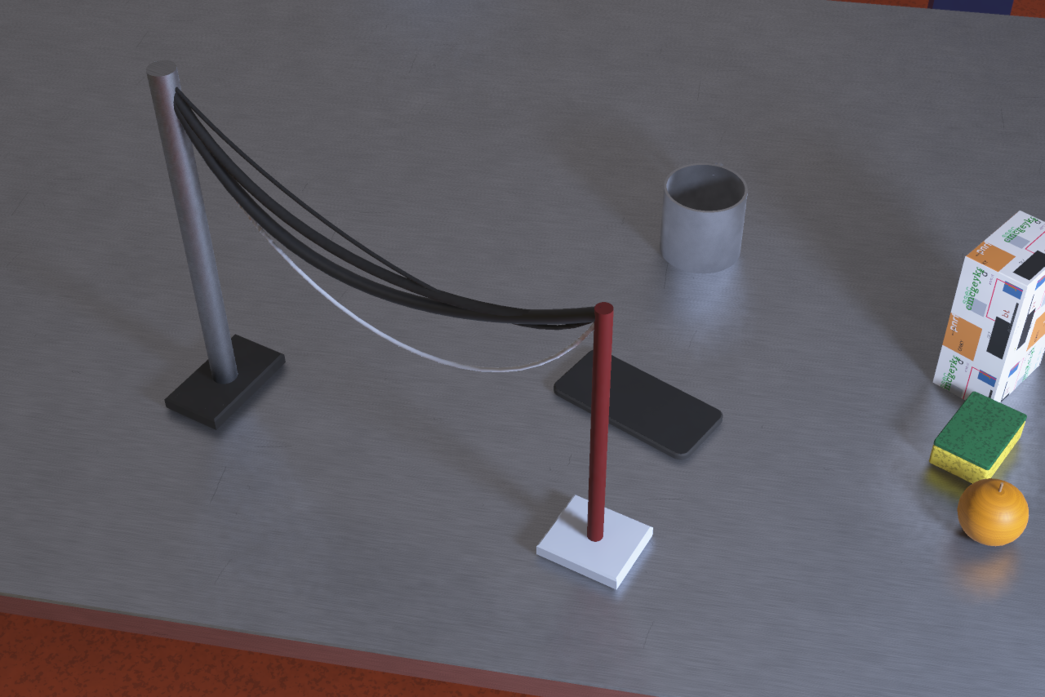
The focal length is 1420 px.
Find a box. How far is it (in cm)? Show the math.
Location: (997, 313)
Opposite edges: (981, 393), (1027, 214)
Size in the image = √((1027 − 981)² + (393 − 214)²) = 185 px
Real size ≈ 17.9 cm
Distance from the camera = focal length × real size / size in the image = 1420 × 17.9 / 185 = 137.4 cm
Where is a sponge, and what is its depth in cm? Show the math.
Location: (977, 438)
Opposite edges: (951, 419), (1004, 457)
Size in the image = √((1004 − 951)² + (457 − 419)²) = 65 px
Real size ≈ 6.1 cm
Distance from the camera = focal length × real size / size in the image = 1420 × 6.1 / 65 = 133.3 cm
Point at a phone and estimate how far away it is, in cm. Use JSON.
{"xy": [644, 406], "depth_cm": 141.0}
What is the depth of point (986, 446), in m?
1.335
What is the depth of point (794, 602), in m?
1.242
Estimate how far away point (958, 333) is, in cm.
138.5
